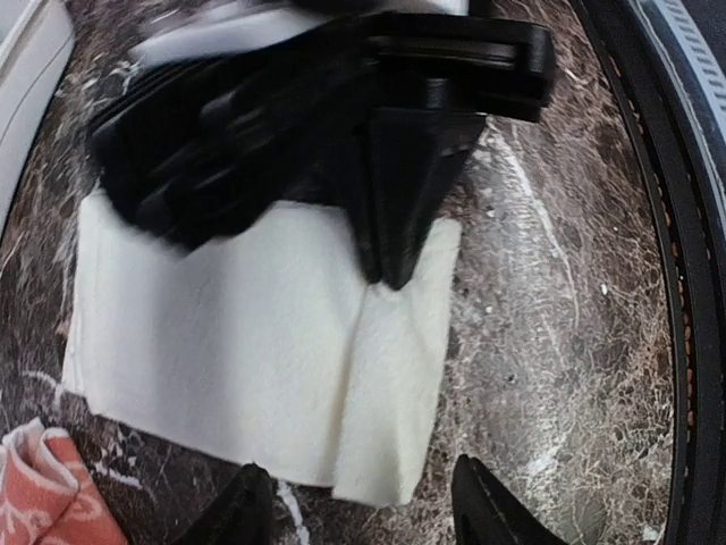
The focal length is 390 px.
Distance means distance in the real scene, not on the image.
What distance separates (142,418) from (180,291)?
0.077 meters

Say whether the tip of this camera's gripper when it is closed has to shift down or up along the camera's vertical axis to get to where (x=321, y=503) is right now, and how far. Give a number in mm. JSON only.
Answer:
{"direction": "down", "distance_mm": 58}

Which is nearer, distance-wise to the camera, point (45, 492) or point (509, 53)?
point (509, 53)

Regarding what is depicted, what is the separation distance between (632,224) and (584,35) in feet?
0.448

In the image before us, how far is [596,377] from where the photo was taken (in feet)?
0.530

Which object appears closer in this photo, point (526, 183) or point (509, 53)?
point (509, 53)

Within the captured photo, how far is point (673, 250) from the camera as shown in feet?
0.545

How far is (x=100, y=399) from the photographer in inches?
7.35

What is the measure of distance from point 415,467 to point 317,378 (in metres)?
0.059

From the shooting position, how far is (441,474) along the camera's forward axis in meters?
0.163

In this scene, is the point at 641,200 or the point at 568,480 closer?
the point at 568,480

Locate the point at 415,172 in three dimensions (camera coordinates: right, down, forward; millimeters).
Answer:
(19, -30, 113)

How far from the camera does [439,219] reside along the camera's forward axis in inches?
7.14

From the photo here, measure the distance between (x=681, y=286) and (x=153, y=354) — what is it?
289 millimetres

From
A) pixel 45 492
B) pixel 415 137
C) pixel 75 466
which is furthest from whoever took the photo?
pixel 75 466

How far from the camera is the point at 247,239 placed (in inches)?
7.13

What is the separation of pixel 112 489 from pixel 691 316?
351 mm

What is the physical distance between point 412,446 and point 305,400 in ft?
0.171

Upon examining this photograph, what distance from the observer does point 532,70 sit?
80 millimetres

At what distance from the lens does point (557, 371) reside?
16.5 cm

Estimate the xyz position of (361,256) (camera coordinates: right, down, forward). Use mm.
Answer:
(3, -7, 151)

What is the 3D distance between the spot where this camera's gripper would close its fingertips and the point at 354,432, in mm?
60

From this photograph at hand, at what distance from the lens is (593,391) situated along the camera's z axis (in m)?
0.160

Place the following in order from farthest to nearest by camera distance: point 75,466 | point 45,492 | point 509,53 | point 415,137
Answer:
point 75,466 > point 45,492 > point 415,137 > point 509,53

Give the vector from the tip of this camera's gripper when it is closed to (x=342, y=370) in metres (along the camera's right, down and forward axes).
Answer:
(-0.007, -0.012, 0.074)

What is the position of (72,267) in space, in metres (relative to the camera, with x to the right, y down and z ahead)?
(-0.186, -0.004, 0.211)

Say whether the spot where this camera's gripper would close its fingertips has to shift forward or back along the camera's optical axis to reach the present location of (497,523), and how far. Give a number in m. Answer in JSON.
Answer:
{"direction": "back", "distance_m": 0.032}
